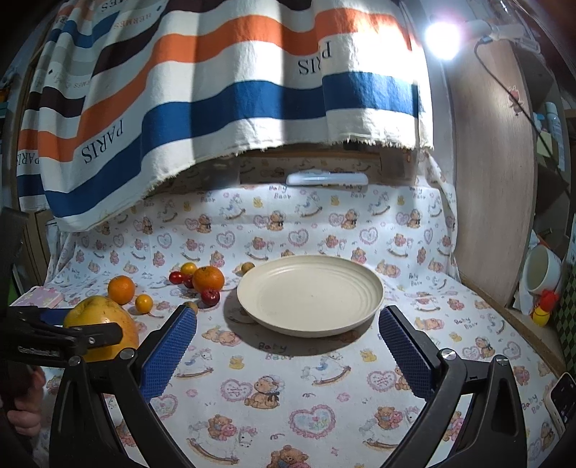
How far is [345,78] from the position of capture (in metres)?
0.26

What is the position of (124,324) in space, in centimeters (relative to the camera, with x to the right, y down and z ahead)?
(-16.4, 8.2, 16.4)

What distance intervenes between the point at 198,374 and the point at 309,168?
439 mm

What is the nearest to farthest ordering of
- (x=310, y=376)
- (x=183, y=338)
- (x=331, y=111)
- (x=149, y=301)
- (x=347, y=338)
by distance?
(x=183, y=338), (x=310, y=376), (x=347, y=338), (x=149, y=301), (x=331, y=111)

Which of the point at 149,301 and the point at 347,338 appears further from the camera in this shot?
the point at 149,301

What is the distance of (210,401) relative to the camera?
14.6cm

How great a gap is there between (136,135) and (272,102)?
0.24 metres

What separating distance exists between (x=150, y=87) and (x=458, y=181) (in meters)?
0.57

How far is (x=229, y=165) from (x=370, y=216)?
275 millimetres

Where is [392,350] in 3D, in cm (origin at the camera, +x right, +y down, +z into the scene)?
(4.8, 5.0, 8.5)

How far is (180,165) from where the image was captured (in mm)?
281

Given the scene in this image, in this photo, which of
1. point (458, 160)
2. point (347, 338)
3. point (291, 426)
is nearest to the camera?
point (291, 426)

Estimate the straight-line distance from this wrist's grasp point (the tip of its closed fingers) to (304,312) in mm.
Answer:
145

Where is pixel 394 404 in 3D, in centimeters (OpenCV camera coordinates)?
(8.9, 13.6, 13.2)

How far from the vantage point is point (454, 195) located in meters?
0.34

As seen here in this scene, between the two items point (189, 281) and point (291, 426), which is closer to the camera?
point (291, 426)

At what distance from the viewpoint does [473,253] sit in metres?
0.31

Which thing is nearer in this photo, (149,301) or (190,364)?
(190,364)

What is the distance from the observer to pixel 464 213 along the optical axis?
0.33 metres

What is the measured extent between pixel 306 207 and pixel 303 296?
0.15 metres

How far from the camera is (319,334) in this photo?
20.4 centimetres

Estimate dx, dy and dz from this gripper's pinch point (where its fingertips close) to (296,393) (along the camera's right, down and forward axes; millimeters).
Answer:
(6, 93, 29)

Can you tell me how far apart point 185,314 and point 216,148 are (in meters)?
0.30

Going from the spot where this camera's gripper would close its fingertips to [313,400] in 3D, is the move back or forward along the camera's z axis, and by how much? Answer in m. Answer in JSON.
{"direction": "forward", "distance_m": 0.021}

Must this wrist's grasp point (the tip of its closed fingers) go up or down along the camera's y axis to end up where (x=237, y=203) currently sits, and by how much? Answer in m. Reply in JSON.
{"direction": "up", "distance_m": 0.104}

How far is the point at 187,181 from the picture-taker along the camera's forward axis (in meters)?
0.46

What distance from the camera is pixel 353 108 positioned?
0.27 m
